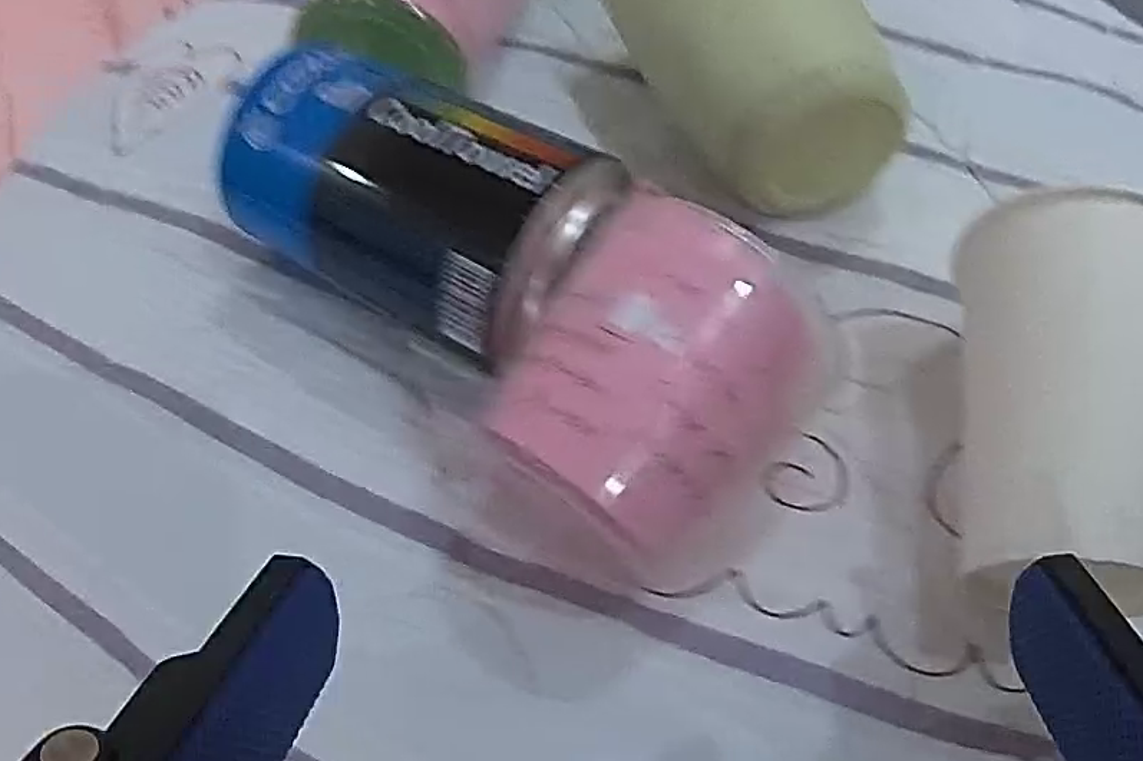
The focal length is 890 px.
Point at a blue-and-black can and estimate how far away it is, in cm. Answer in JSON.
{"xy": [443, 212], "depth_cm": 20.4}
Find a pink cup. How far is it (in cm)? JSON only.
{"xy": [658, 380], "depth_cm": 17.5}
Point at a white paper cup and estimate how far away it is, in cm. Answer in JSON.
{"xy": [1089, 290], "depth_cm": 17.9}
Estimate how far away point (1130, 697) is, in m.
0.078
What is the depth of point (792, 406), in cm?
19.8
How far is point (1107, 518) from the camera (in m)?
0.160
